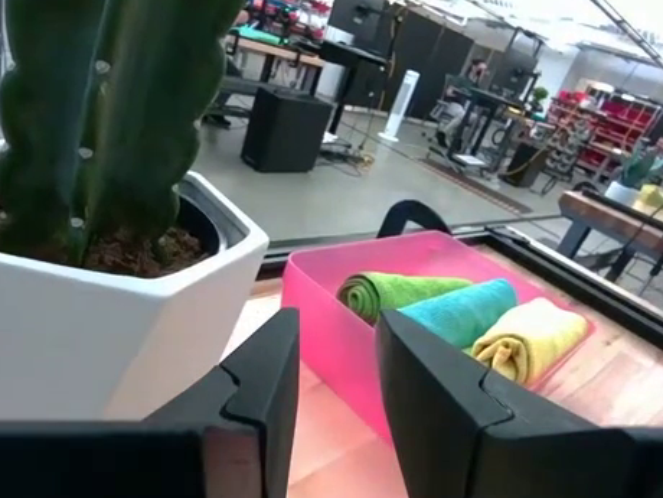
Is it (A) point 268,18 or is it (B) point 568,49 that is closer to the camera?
(A) point 268,18

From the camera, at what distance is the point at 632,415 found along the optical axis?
44.3cm

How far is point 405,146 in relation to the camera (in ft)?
15.086

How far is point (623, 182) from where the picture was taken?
1503 mm

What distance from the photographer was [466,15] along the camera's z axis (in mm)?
4222

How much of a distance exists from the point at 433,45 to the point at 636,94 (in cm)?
175.9

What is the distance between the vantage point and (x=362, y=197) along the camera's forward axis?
10.644 feet

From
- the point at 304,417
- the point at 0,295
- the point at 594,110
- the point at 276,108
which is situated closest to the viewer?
the point at 0,295

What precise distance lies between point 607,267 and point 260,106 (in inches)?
85.13

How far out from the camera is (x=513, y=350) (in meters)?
0.320

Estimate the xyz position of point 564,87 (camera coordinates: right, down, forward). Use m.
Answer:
(2.111, -1.470, 4.354)

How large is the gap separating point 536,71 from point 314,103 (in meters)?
2.411

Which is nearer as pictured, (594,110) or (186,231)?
(186,231)

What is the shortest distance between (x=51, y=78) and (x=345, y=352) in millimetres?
242

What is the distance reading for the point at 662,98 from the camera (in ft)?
13.104

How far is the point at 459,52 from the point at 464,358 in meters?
4.750

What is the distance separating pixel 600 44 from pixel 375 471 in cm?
484.8

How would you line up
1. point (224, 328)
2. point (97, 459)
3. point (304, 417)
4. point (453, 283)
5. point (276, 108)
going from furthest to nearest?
point (276, 108) > point (453, 283) > point (304, 417) > point (224, 328) > point (97, 459)

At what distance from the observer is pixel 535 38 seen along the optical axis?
4.162m

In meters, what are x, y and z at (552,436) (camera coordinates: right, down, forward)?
(0.022, 0.019, 0.048)

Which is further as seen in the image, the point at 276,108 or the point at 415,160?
the point at 415,160

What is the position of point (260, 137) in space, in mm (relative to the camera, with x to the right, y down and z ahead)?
(-471, -726, 3032)

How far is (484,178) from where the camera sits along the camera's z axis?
14.251 ft
